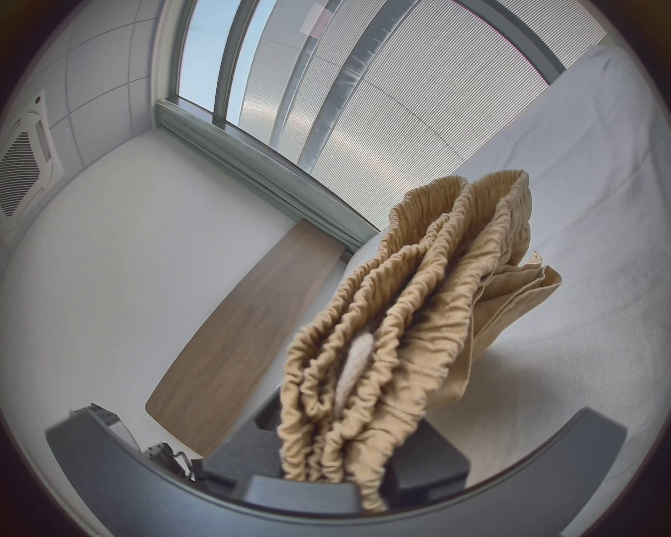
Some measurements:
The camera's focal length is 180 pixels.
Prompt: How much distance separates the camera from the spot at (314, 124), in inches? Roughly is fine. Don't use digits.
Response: Thirty-six inches

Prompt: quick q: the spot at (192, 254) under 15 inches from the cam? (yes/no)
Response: No

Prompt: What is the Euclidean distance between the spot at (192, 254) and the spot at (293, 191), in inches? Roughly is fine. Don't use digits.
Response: Twenty-nine inches

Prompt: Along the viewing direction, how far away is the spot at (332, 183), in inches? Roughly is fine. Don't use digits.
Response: Forty-five inches

